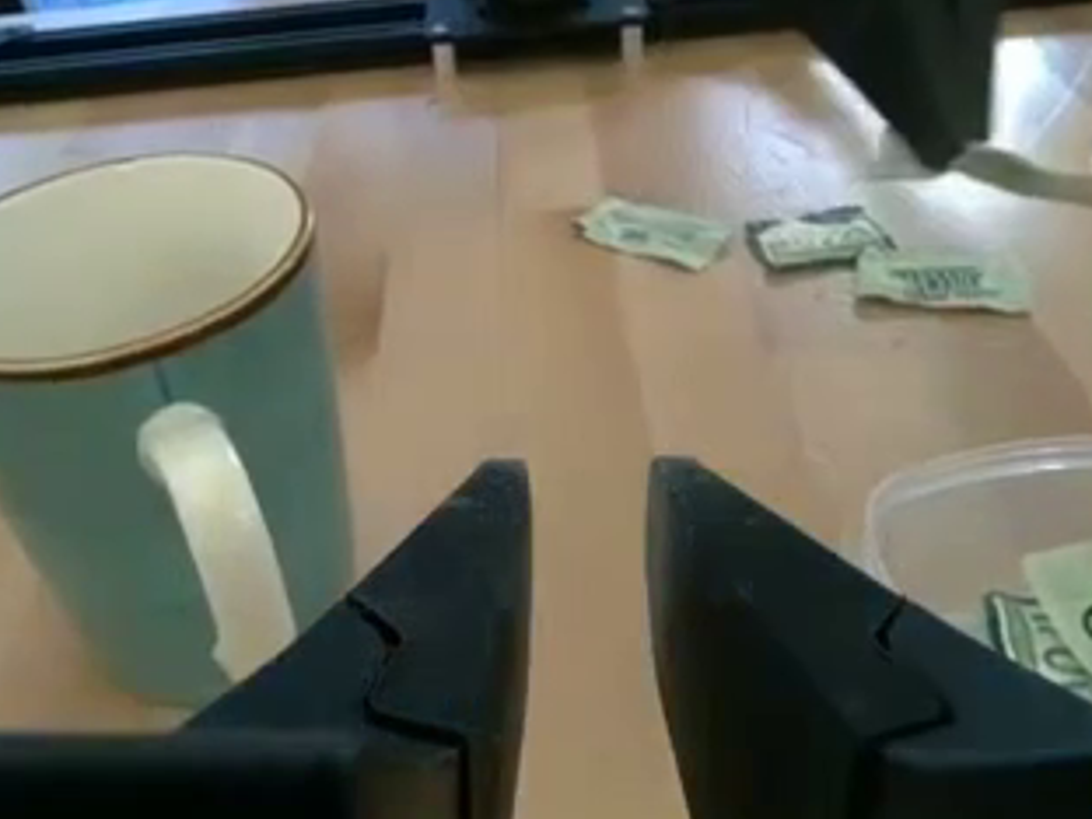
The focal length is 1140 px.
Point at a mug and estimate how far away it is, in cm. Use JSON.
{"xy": [148, 390], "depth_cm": 22.8}
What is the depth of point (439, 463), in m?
0.37
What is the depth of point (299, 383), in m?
0.26
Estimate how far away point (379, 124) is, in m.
0.60
